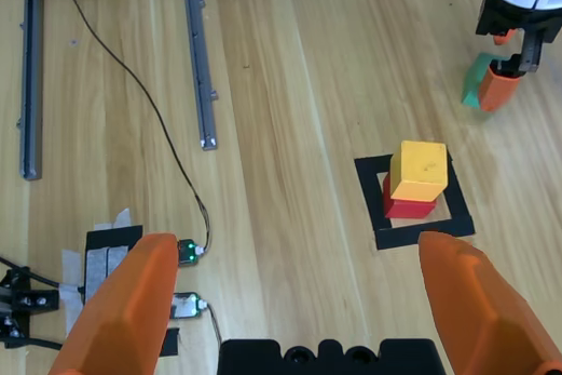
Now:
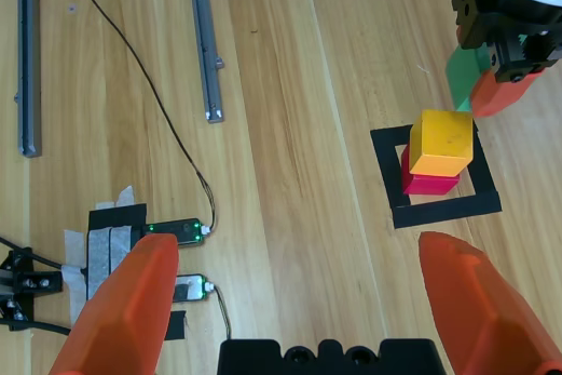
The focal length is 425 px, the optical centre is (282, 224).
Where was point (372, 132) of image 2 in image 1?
[356, 160]
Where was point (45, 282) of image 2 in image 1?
[42, 300]
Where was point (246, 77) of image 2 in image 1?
[238, 108]
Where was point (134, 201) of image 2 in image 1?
[131, 223]
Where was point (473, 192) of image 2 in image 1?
[448, 216]
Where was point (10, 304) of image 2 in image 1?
[7, 321]
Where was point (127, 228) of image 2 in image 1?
[124, 248]
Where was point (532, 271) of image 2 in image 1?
hidden
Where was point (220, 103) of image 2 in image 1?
[214, 132]
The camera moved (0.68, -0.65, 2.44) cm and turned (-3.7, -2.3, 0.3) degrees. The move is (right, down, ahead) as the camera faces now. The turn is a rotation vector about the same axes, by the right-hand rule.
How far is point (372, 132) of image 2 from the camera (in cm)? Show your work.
Match in image 1: (356, 160)
Lens distortion: small
Without the rotation = (356, 160) rotated by (3.7, 2.3, -0.3) degrees = (374, 131)
Shift in x = 374 - 372 = 2 px, too small to triangulate
Depth by eye ~ 41.7 cm
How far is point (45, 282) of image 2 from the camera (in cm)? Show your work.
Match in image 1: (42, 300)
Lens distortion: small
Without the rotation = (42, 300) rotated by (3.7, 2.3, -0.3) degrees = (66, 272)
Shift in x = 66 - 45 = 21 px
Pixels from centre = 66 - 282 = -216 px
Depth = (focal length * move right - pixels from centre * move ahead) / shift = (425 * 0.68 - (-216) * 2.44) / 21 = (289 - (-527.04)) / 21 = 816.04 / 21 = 38.9 cm
